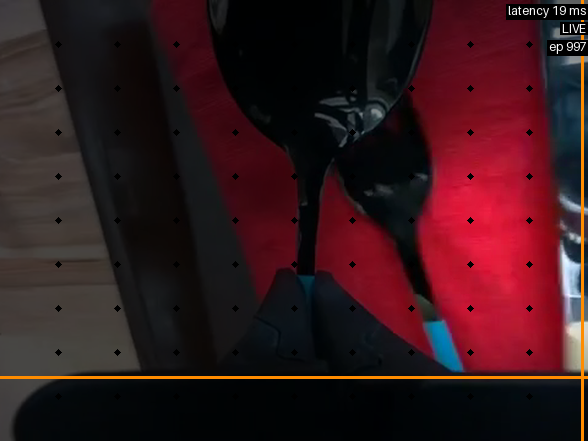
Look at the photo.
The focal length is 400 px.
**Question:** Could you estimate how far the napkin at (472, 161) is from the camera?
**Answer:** 9.7 cm

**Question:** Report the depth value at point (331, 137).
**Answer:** 8.6 cm

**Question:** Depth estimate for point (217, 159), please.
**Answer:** 11.8 cm

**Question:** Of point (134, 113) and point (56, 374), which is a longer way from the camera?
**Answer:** Point (56, 374)

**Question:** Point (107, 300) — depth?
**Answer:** 16.7 cm

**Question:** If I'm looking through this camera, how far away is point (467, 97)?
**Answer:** 9.2 cm

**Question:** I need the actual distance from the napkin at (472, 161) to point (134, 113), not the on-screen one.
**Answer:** 9.8 cm

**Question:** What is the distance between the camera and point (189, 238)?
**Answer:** 14.1 cm

